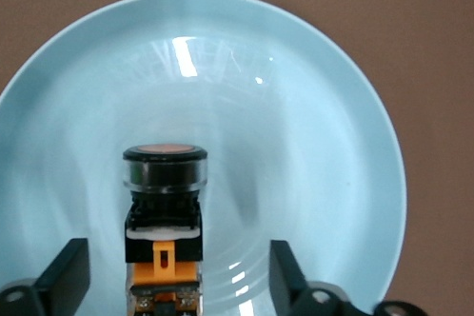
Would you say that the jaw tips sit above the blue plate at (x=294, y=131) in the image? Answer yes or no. No
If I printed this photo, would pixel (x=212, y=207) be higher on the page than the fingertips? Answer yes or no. Yes
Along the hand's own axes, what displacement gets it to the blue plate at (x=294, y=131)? 2 in to the right, 2 in up, 1 in forward
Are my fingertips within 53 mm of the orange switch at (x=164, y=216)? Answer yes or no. Yes
